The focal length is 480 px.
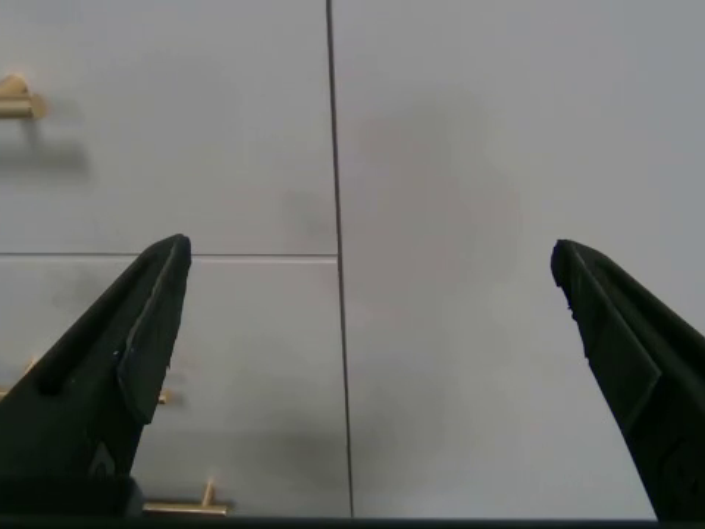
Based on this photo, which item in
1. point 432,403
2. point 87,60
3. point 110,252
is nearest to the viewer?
point 87,60

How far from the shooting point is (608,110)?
0.762ft

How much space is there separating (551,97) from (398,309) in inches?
6.41

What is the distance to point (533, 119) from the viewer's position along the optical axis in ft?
0.773

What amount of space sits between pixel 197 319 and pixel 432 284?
0.164 meters

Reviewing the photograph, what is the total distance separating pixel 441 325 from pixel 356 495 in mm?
319

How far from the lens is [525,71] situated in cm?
21.9

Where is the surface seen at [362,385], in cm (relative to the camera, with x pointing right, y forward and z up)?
(0.8, 39.5, -9.9)

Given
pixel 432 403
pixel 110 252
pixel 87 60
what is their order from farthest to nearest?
1. pixel 432 403
2. pixel 110 252
3. pixel 87 60

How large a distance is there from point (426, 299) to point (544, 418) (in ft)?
0.656

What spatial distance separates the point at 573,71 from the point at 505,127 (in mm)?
37

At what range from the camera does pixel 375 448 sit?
47.6cm

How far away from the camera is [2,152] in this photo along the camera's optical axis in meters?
0.243

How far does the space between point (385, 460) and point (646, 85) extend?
405 millimetres

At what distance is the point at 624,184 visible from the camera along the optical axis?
0.262 meters

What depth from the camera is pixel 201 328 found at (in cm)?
34.2

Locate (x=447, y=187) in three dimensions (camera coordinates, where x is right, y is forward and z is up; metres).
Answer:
(0.051, 0.263, 0.042)

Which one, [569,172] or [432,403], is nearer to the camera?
[569,172]

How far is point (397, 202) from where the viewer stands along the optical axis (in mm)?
269

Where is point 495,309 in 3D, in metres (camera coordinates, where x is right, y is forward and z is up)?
(0.098, 0.332, -0.031)

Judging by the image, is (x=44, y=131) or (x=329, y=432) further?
(x=329, y=432)

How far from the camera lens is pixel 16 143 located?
0.240 metres
